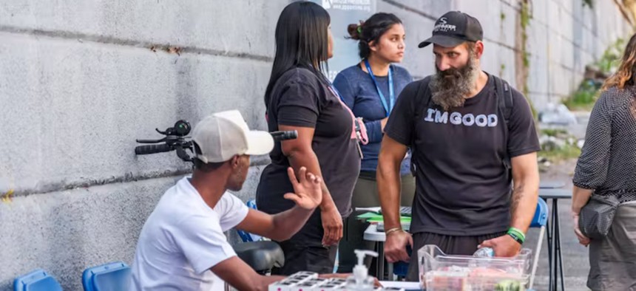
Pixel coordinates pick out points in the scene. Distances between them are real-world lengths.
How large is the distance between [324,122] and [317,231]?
51 cm

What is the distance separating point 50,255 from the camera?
846 centimetres

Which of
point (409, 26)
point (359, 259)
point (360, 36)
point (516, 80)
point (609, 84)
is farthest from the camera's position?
point (516, 80)

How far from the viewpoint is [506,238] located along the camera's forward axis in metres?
8.11

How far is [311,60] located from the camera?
929 cm

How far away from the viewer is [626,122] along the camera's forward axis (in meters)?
9.23

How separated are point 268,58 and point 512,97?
5.46m

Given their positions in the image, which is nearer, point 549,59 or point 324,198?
point 324,198

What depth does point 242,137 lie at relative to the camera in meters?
6.56

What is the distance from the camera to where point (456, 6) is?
2246cm

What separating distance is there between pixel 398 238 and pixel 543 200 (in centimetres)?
431

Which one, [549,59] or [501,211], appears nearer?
[501,211]

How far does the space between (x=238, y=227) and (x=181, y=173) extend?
352 centimetres

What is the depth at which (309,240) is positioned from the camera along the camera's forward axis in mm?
9018

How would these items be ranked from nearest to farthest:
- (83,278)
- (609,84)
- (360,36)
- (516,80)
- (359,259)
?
(359,259)
(83,278)
(609,84)
(360,36)
(516,80)

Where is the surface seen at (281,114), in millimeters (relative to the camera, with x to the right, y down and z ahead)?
(-168, -144, 8901)

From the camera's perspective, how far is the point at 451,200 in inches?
324

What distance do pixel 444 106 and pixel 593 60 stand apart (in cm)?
5181

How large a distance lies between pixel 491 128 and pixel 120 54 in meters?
2.28

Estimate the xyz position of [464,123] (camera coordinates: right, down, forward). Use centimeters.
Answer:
(62, -9, 821)

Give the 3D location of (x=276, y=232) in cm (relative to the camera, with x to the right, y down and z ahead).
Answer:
(-16, 35, 777)

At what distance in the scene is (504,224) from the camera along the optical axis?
27.3 feet

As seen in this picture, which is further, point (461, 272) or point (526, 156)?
point (526, 156)
